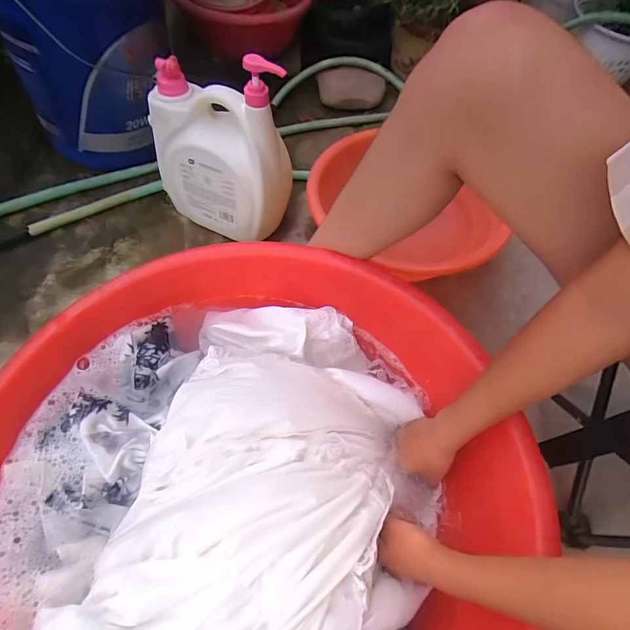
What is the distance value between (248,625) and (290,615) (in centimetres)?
3.8

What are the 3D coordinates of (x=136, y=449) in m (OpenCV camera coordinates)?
(-0.202, 0.152, 0.438)

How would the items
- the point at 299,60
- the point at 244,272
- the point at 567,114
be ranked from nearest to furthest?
the point at 567,114
the point at 244,272
the point at 299,60

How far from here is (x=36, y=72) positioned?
68.9cm

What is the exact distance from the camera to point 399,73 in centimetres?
101.3

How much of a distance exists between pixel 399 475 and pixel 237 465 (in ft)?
0.662

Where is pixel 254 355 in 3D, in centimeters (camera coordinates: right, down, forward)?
(-8.1, 5.4, 52.0)

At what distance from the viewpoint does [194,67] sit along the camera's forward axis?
1.088m

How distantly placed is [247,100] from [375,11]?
0.560 m

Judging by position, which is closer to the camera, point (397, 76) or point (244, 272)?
point (244, 272)

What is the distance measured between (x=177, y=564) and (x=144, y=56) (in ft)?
2.596

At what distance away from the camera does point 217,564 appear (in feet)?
1.122

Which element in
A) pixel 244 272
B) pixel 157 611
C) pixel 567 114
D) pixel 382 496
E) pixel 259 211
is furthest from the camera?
pixel 259 211

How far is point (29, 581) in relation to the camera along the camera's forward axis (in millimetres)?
367

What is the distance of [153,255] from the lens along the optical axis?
758mm

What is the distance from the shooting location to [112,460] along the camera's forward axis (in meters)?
0.427

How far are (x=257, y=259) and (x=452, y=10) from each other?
700mm

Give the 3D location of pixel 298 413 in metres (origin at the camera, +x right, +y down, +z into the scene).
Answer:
(-0.019, 0.110, 0.432)

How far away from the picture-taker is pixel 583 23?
0.882 meters

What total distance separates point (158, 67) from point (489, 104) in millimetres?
573

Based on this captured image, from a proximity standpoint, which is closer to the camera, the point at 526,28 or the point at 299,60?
the point at 526,28

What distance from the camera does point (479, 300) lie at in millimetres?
721

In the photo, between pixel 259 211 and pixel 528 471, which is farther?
pixel 259 211
